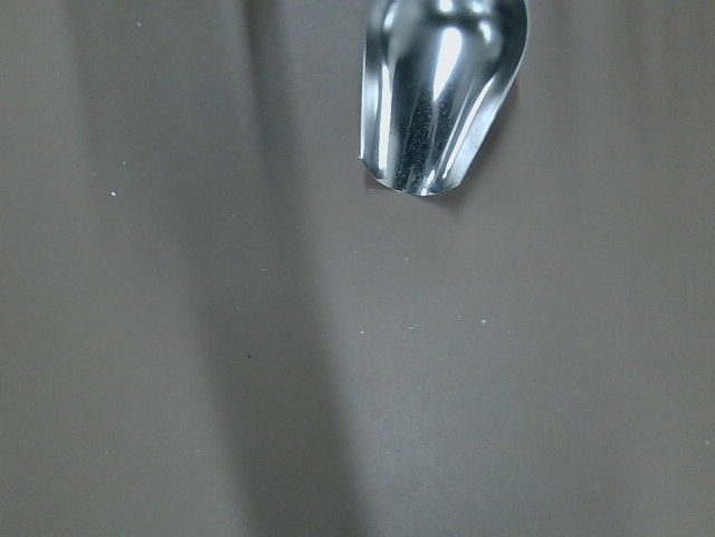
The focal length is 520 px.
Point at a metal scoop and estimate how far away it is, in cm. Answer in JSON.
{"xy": [442, 58], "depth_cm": 31.8}
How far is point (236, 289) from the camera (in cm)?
36.7
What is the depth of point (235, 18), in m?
0.352
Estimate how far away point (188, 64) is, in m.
0.356
